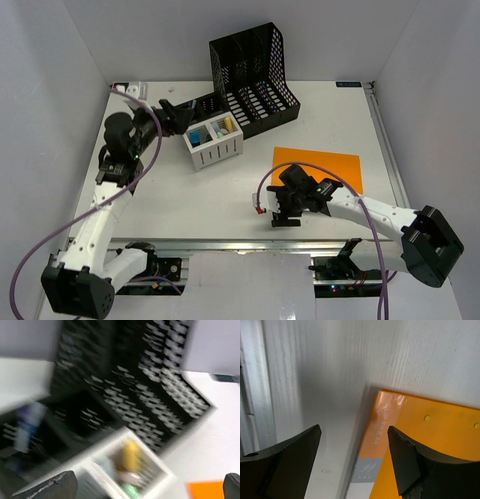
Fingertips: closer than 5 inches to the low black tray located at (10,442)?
no
